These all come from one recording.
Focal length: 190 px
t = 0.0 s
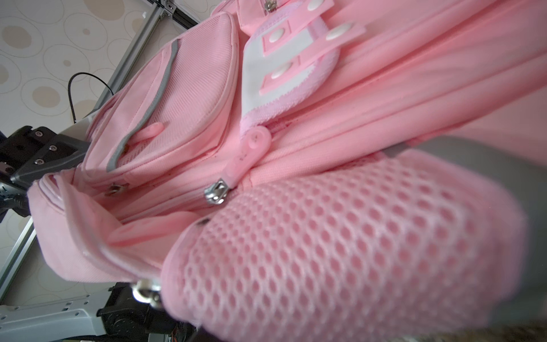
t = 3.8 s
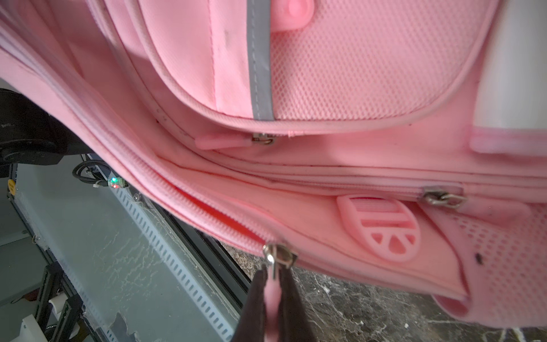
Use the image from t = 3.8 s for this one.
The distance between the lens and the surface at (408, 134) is 95 millimetres.
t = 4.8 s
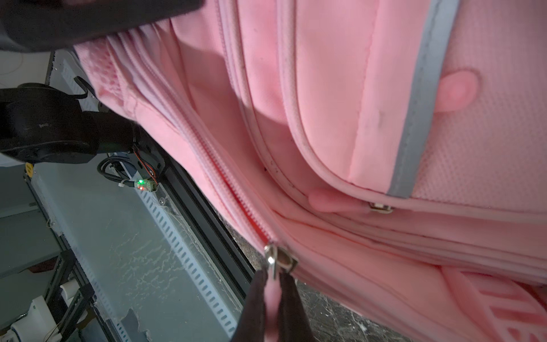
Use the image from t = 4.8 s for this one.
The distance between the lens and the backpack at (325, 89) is 88 millimetres.
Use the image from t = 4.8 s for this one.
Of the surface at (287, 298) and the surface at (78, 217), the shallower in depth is the surface at (287, 298).
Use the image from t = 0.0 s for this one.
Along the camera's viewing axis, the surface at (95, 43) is 621 millimetres out.
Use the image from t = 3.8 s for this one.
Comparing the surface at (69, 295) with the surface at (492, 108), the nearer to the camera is the surface at (492, 108).
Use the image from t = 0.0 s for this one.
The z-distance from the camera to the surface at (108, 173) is 136 millimetres.
